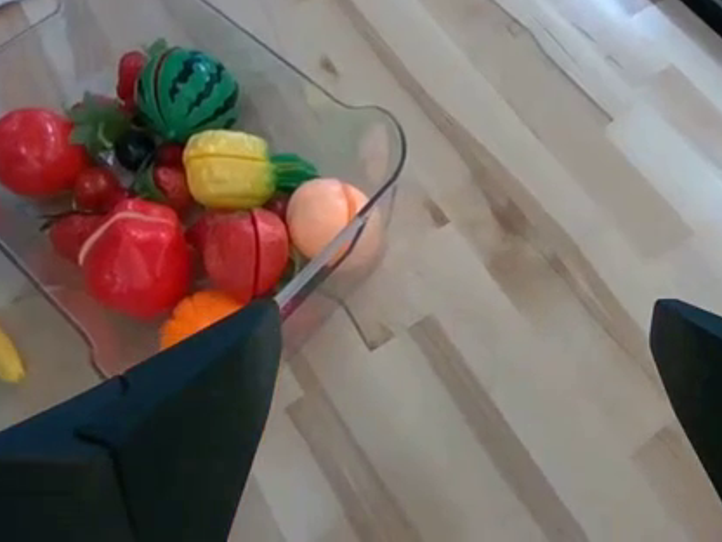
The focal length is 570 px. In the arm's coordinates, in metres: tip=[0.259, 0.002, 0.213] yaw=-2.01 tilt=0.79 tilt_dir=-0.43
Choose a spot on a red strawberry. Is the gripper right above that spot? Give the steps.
Red strawberry: at (72, 230)
Where the gripper would land: (451, 433)
Offset right in the image ≈ -0.222 m
Offset up in the image ≈ 0.106 m
Image right, in the arm's axes = (cos(yaw), sin(yaw)) = (cos(-2.01), sin(-2.01)) = (-0.425, -0.905)
Image up, in the arm's axes = (-sin(yaw), cos(yaw)) = (0.905, -0.425)
Move = offset right × image right + offset up × image up = -0.222 × (-0.425, -0.905) + 0.106 × (0.905, -0.425) = (0.190, 0.156) m
New position = tip + move = (0.259, 0.002) + (0.190, 0.156) = (0.449, 0.158) m
Distance to move = √(0.190² + 0.156²) = 0.246 m
Lined up (within 0.02 m)? 0.246 ≥ 0.02, so no
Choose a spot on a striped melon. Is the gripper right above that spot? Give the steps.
Striped melon: at (186, 89)
Where the gripper would land: (451, 433)
Offset right in the image ≈ -0.158 m
Offset up in the image ≈ 0.185 m
Image right, in the arm's axes = (cos(yaw), sin(yaw)) = (cos(-2.01), sin(-2.01)) = (-0.425, -0.905)
Image up, in the arm's axes = (-sin(yaw), cos(yaw)) = (0.905, -0.425)
Move = offset right × image right + offset up × image up = -0.158 × (-0.425, -0.905) + 0.185 × (0.905, -0.425) = (0.235, 0.064) m
New position = tip + move = (0.259, 0.002) + (0.235, 0.064) = (0.494, 0.066) m
Distance to move = √(0.235² + 0.064²) = 0.244 m
Lined up (within 0.02 m)? 0.244 ≥ 0.02, so no
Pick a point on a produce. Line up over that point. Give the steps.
Produce: at (33, 157)
Where the gripper would land: (451, 433)
Offset right in the image ≈ -0.245 m
Offset up in the image ≈ 0.145 m
Image right, in the arm's axes = (cos(yaw), sin(yaw)) = (cos(-2.01), sin(-2.01)) = (-0.425, -0.905)
Image up, in the arm's axes = (-sin(yaw), cos(yaw)) = (0.905, -0.425)
Move = offset right × image right + offset up × image up = -0.245 × (-0.425, -0.905) + 0.145 × (0.905, -0.425) = (0.235, 0.160) m
New position = tip + move = (0.259, 0.002) + (0.235, 0.160) = (0.494, 0.162) m
Distance to move = √(0.235² + 0.160²) = 0.284 m
Lined up before moving (within 0.02 m)? 0.284 ≥ 0.02, so no
